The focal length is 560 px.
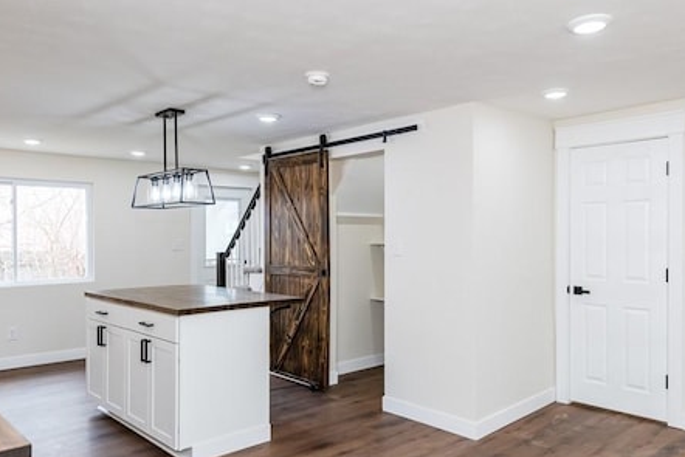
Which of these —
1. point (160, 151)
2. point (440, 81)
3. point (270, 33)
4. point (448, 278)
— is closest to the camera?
point (270, 33)

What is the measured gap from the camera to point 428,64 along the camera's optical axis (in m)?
2.93

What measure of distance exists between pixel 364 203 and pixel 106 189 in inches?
117

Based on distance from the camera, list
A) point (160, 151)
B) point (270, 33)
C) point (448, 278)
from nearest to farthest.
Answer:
point (270, 33) < point (448, 278) < point (160, 151)

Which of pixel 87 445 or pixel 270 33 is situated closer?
pixel 270 33

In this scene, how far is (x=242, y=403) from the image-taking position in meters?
3.48

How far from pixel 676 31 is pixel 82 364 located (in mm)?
5823

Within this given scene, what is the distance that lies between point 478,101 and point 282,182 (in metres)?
2.14

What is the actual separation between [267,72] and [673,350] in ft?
10.4

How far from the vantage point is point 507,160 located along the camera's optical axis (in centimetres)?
397

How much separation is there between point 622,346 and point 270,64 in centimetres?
313

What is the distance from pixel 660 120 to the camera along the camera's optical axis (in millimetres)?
3742

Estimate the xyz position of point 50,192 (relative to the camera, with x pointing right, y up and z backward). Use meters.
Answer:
(-3.14, 0.38, -6.17)

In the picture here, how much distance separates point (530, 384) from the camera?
412cm

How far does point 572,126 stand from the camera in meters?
4.23

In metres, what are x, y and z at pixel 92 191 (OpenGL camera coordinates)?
(-2.76, 0.40, -6.33)

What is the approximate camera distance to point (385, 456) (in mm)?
3312

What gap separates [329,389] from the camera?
4804mm

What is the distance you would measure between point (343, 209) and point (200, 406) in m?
2.60

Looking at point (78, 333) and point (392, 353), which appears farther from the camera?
point (78, 333)

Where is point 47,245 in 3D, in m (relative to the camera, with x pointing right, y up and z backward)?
(-3.15, -0.19, -6.11)

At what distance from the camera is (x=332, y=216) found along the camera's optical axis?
196 inches

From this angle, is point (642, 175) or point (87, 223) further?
point (87, 223)
